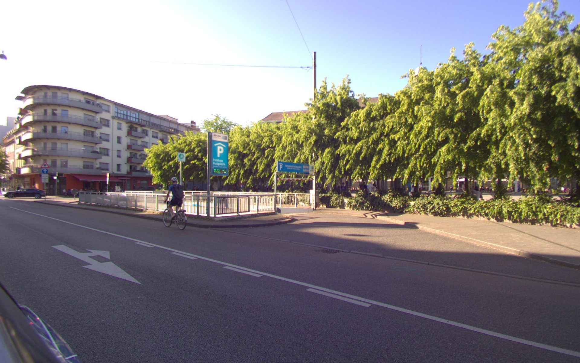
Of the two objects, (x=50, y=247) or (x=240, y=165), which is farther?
(x=240, y=165)

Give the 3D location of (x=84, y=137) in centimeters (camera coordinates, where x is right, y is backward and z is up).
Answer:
(-3680, -5522, 770)

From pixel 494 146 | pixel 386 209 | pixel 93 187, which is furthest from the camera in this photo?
pixel 93 187

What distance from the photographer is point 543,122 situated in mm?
10243

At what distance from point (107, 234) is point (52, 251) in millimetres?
2852

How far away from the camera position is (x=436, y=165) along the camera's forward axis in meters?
14.4

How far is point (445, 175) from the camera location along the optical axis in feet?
46.6

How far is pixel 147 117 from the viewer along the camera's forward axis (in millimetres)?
70166

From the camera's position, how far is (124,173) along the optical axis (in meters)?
63.7

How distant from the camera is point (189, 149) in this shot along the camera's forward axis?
109ft

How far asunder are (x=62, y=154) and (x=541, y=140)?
61.8 meters

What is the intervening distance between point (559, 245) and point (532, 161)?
448 cm

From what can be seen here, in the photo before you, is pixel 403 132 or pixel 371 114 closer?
pixel 403 132

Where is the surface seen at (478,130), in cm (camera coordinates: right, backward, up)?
(879, -1376, 223)

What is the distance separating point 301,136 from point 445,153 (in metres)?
9.55

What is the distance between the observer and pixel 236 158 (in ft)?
94.3

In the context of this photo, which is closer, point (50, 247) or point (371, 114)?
point (50, 247)

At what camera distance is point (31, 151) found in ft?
180

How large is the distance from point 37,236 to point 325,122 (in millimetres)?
15729

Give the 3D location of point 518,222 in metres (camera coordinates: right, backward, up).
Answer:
(9.17, -11.85, -1.61)

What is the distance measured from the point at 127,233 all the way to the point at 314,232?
21.3ft

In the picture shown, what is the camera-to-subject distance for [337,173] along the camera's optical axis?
18865 millimetres

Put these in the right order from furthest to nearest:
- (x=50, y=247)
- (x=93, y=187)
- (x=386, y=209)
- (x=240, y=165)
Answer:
(x=93, y=187) > (x=240, y=165) > (x=386, y=209) > (x=50, y=247)
